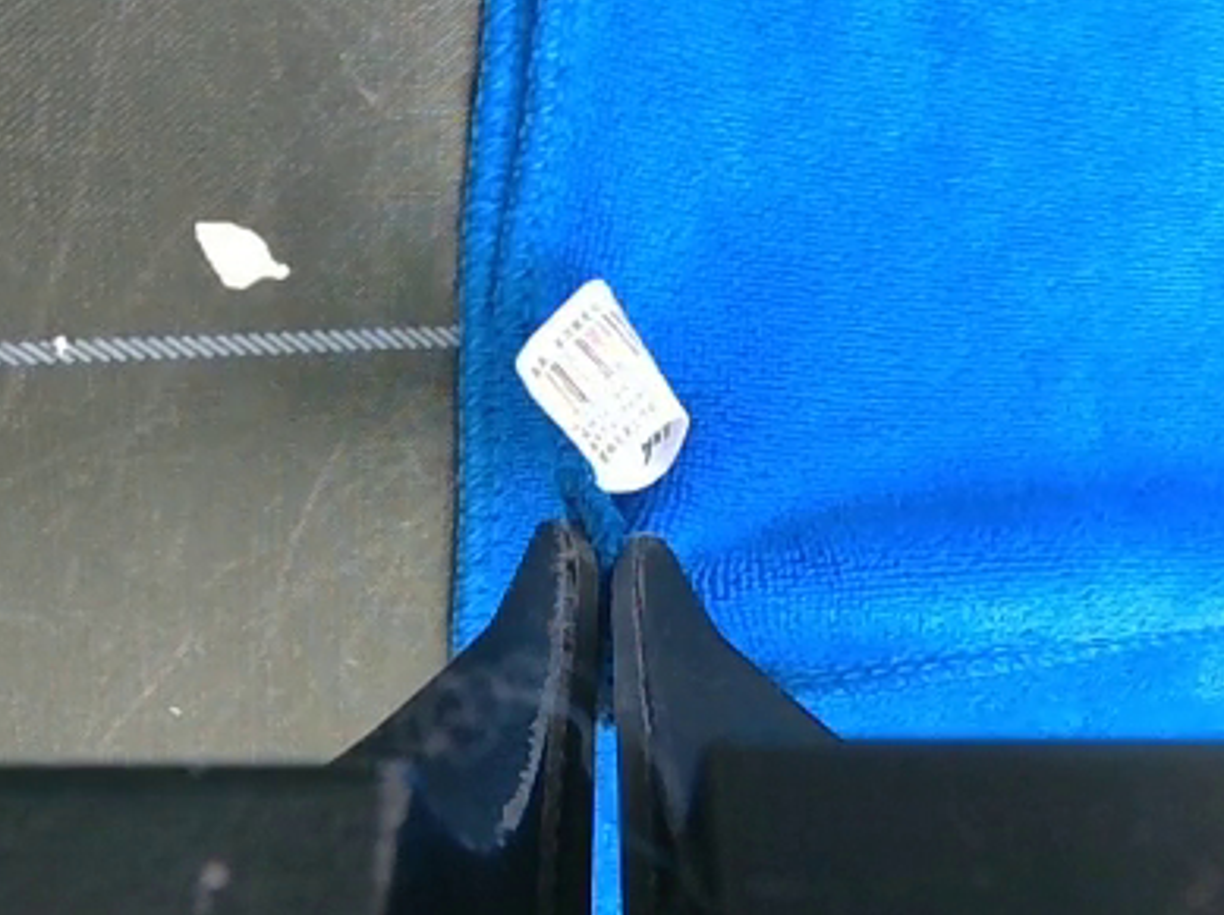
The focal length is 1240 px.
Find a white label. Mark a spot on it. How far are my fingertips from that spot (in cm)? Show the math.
Where the fingertips would meet: pixel (604, 557), depth ≈ 14.9 cm
White label: pixel (602, 385), depth ≈ 15.8 cm
Ahead = object depth - fingertip depth = 15.8 - 14.9 = 0.9 cm
Right of the fingertips ≈ 0.0 cm
Down from the fingertips ≈ -2.1 cm
Distance = √(ahead² + right² + down²) = √(0.9² + 0.0² + (-2.1)²) = 2.3 cm
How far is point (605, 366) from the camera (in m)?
0.158
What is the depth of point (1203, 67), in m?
0.195
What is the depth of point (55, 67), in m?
0.138
